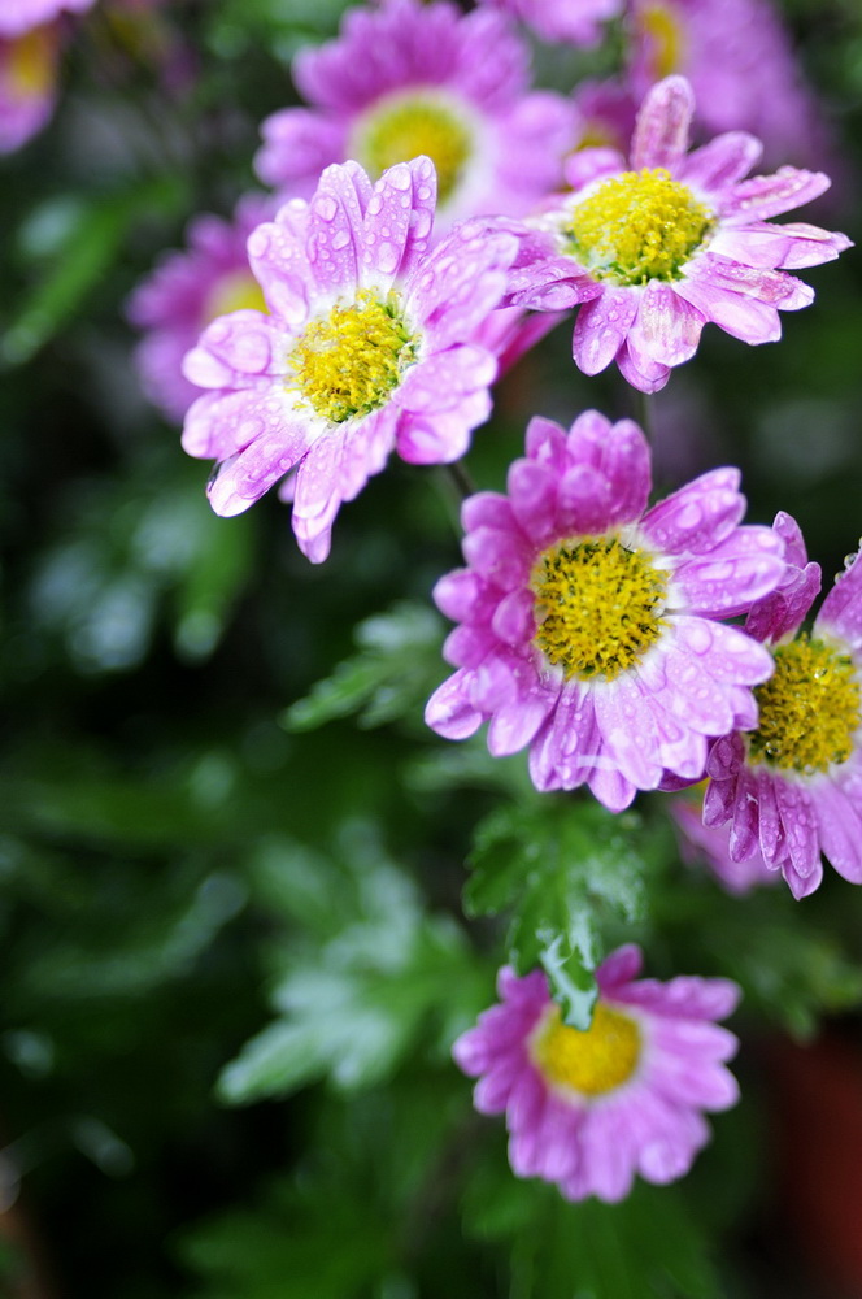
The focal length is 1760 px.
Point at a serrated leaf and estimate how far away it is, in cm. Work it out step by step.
Pixel: (558, 887)
Edges: (545, 802), (577, 1025)
Size in pixels = √((577 − 545)² + (1025 − 802)²) = 225 px
Physical size ≈ 2.9 cm
Depth = focal length × physical size / size in pixels = 1760 × 2.9 / 225 = 22.7 cm
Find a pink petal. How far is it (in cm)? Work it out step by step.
Pixel: (664, 125)
Edges: (649, 166), (679, 77)
Size in pixels = √((679 − 649)² + (166 − 77)²) = 94 px
Physical size ≈ 1.2 cm
Depth = focal length × physical size / size in pixels = 1760 × 1.2 / 94 = 22.5 cm
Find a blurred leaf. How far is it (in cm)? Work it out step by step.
Pixel: (360, 995)
Edges: (233, 1102), (448, 917)
Size in pixels = √((448 − 233)² + (1102 − 917)²) = 284 px
Physical size ≈ 4.7 cm
Depth = focal length × physical size / size in pixels = 1760 × 4.7 / 284 = 29.1 cm
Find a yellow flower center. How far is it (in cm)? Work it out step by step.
Pixel: (596, 605)
Edges: (596, 676), (597, 537)
Size in pixels = √((597 − 596)² + (676 − 537)²) = 139 px
Physical size ≈ 1.6 cm
Depth = focal length × physical size / size in pixels = 1760 × 1.6 / 139 = 20.3 cm
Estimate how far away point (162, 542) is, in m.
0.342
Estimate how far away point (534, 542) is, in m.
0.197
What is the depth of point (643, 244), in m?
0.212
